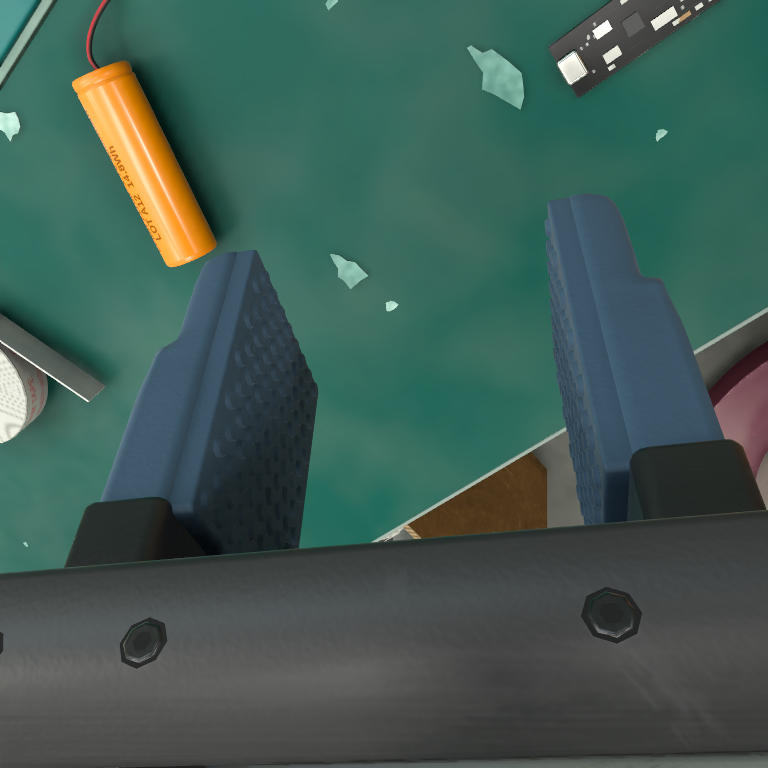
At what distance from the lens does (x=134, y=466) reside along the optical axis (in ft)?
0.303

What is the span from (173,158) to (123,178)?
1.9cm

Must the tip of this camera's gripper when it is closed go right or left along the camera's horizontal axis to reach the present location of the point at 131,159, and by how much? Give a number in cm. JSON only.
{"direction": "left", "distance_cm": 9.6}

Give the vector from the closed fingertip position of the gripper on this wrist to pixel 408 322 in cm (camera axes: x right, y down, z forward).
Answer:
(0.4, -1.1, 15.7)

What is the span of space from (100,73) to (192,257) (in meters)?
0.068

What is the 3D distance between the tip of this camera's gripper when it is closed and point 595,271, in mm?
40

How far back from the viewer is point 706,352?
1.054m

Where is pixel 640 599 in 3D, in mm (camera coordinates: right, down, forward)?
(22, 18, 60)

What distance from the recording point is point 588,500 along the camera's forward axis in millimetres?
95

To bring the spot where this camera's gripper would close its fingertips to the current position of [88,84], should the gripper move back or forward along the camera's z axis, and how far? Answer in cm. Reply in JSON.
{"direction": "forward", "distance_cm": 11.2}

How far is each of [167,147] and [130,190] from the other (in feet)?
0.068

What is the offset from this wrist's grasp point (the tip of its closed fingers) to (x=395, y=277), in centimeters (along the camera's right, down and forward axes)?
(-0.2, -2.8, 14.8)

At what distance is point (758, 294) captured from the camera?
25.4 centimetres

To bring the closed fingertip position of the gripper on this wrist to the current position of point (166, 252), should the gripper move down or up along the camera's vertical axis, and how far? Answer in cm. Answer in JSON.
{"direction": "up", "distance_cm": 3.6}

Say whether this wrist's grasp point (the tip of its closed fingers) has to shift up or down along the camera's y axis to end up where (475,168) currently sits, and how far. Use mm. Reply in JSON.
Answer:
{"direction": "up", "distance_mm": 62}

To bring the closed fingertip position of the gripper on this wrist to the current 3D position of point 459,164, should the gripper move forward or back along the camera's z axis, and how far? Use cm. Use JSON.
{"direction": "forward", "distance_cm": 12.2}

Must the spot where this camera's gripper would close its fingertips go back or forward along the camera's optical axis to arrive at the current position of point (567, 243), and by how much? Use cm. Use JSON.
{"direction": "back", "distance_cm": 2.7}

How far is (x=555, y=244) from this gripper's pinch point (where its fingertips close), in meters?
0.032

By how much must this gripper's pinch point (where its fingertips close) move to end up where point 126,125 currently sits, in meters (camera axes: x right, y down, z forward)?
(-0.096, -0.077, 0.118)

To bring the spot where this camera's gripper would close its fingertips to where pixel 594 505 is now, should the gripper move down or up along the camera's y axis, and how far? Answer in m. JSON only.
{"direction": "down", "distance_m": 0.029}
